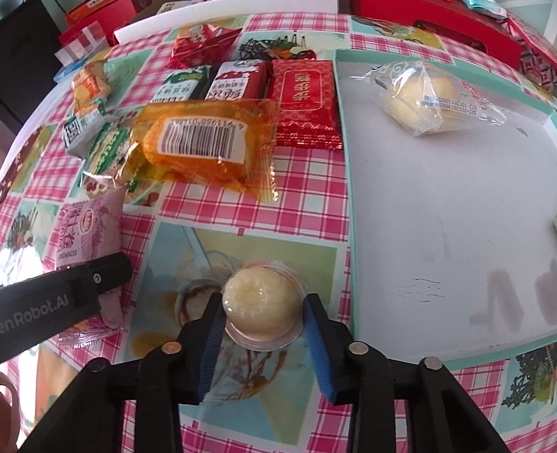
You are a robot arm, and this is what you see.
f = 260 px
Is a wrapped bun visible? Answer yes or no.
Answer: Yes.
What's the depth to the red foil pack at (x=305, y=101)? Use inches.
Answer: 6.9
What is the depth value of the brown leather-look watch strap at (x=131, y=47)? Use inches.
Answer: Not visible.
Can you see the pink packet? Answer yes or no.
Answer: Yes.
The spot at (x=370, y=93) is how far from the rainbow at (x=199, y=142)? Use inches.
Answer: No rainbow in view.
Point to a pale yellow jelly cup, then give the depth in inches.
Answer: (x=257, y=291), 4.2 inches
